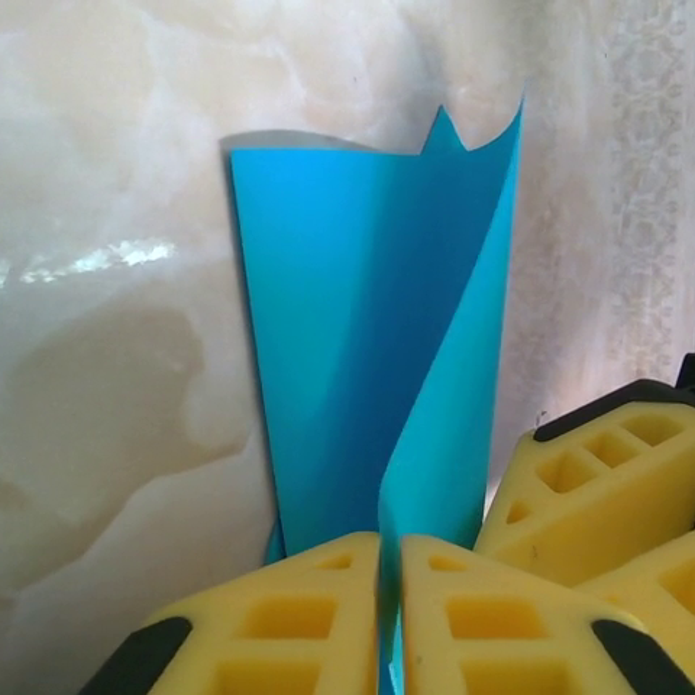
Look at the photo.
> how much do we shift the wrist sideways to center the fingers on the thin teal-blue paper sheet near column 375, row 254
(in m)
left by 0.003m
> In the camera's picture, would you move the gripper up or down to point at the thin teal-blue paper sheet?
up
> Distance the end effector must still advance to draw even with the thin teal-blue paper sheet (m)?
0.034m
